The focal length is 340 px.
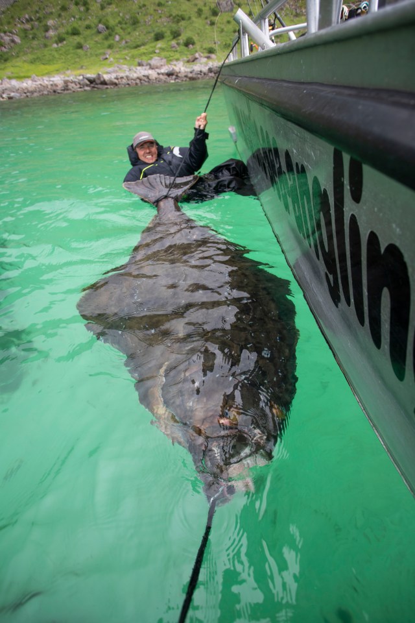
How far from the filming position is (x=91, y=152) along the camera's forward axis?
7.58 metres

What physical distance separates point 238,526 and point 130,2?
2134 inches

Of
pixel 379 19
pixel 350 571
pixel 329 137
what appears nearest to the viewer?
pixel 379 19

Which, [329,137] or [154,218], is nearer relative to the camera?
[329,137]

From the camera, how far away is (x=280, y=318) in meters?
2.28

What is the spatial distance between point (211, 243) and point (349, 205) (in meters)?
2.14

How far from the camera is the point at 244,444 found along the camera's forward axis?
5.18 feet

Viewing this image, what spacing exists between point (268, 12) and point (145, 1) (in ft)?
166

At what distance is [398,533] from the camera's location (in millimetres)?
1417

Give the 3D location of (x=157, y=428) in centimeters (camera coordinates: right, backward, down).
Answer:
(-28, -188, 65)

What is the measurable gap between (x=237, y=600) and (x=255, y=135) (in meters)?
3.57

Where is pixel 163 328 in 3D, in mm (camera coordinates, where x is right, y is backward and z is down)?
(-288, -2242, 113)

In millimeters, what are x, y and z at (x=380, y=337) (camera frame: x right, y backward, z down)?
(602, -1185, 91)

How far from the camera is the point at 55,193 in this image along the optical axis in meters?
5.44

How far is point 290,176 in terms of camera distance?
2.17 metres

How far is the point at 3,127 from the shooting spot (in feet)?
38.5

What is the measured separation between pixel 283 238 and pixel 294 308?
0.71 metres

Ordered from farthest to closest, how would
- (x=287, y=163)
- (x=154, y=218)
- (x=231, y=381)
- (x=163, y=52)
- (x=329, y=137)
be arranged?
1. (x=163, y=52)
2. (x=154, y=218)
3. (x=287, y=163)
4. (x=231, y=381)
5. (x=329, y=137)

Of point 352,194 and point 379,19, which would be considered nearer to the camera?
point 379,19

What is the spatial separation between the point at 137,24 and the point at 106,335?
46.0m

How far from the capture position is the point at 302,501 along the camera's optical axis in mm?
1577

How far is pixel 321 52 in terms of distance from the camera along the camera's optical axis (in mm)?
1210

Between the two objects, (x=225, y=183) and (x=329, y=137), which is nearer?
(x=329, y=137)
